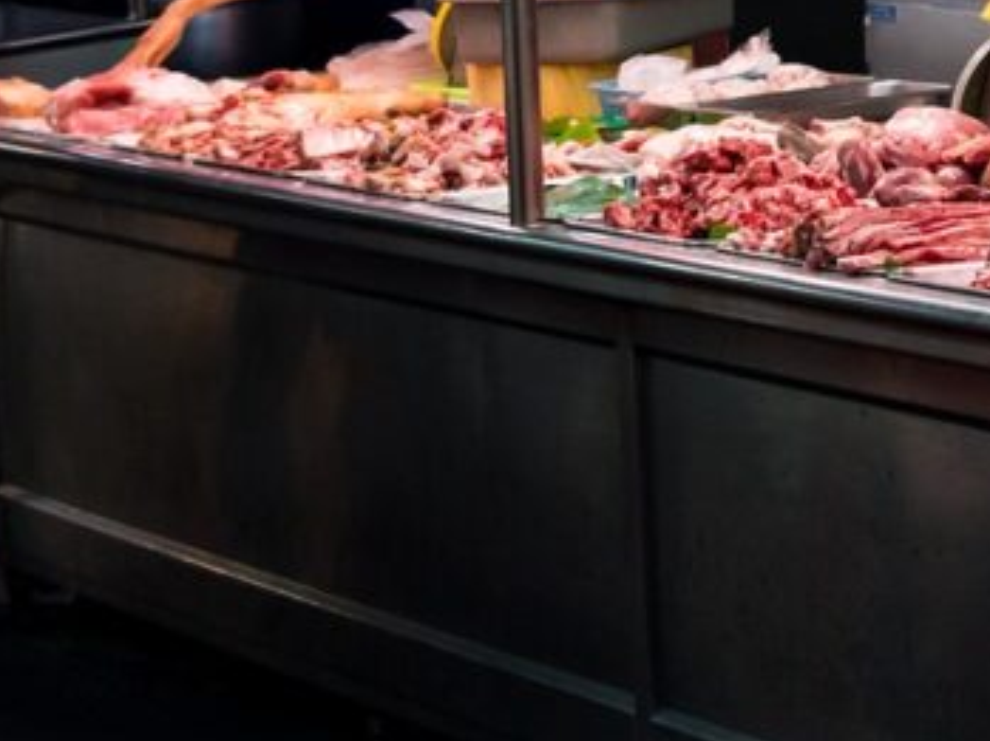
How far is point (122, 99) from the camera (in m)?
8.02
